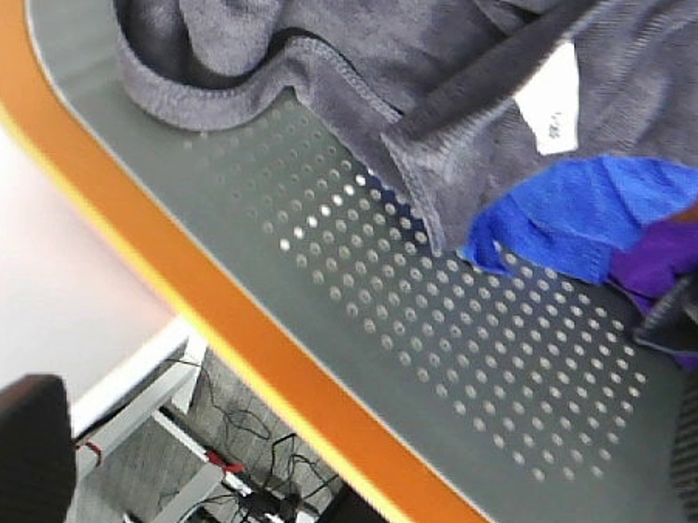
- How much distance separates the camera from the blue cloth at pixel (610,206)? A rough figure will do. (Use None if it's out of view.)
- Estimated at 325 mm.
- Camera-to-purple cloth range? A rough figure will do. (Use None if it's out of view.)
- Around 357 mm.
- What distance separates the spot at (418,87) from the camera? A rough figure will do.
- 336 mm.
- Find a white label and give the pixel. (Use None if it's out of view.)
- (551,105)
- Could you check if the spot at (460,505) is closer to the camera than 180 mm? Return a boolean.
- false
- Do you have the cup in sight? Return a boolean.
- false
